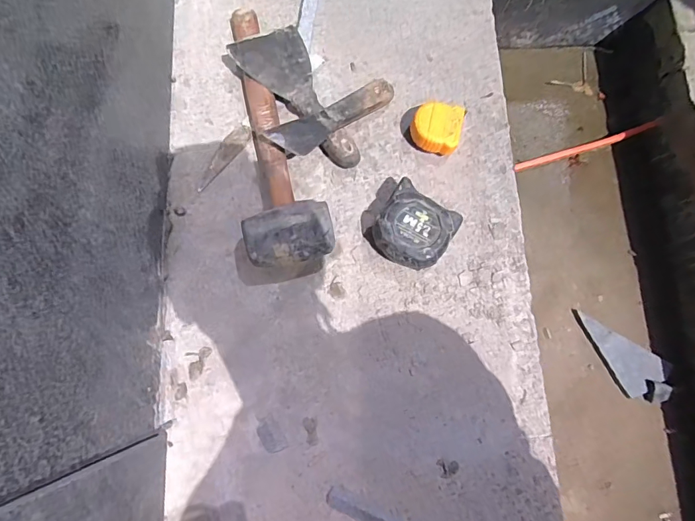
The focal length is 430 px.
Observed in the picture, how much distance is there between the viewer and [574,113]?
137.3cm

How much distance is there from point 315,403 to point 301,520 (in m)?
0.118

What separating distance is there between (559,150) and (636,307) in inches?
20.37

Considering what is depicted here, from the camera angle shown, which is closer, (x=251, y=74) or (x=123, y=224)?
(x=123, y=224)

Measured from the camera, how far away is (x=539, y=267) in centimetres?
124.0

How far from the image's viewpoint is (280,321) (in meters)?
0.488

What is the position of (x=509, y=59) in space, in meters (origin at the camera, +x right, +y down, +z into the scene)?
(0.530, -0.656, 1.398)

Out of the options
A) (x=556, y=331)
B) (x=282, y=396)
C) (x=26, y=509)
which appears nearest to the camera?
(x=26, y=509)

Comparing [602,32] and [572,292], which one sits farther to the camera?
[602,32]

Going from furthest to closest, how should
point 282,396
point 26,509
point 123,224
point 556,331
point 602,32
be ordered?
point 602,32 > point 556,331 > point 282,396 > point 123,224 > point 26,509

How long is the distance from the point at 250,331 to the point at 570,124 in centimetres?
129.7

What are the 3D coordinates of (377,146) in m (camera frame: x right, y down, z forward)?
(0.037, -0.141, 0.531)

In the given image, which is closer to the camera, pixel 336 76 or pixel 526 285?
pixel 526 285

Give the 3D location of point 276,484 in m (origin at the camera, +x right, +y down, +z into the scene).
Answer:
(-0.076, 0.238, 0.454)

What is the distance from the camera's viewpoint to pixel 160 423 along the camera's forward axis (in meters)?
0.455

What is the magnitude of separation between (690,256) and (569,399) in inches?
19.92

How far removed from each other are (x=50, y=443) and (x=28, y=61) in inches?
10.28

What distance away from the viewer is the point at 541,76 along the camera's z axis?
139.2 cm

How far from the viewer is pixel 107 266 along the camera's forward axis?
377mm

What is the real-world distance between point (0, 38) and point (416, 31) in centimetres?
45.8

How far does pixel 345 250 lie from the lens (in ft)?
1.652

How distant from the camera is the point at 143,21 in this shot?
1.571 ft

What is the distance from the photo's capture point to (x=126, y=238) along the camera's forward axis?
1.349ft
